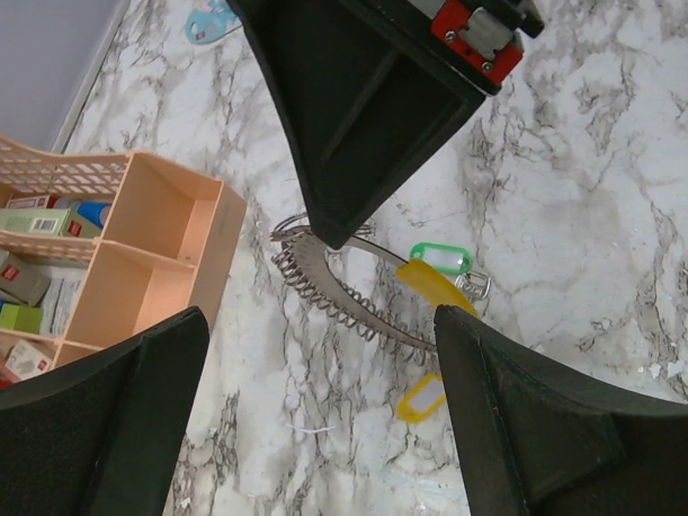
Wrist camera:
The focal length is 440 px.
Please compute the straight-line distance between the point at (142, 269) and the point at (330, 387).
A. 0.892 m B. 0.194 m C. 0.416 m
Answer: B. 0.194 m
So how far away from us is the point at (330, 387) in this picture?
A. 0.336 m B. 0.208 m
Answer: A. 0.336 m
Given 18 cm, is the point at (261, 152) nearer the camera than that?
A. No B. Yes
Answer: A. No
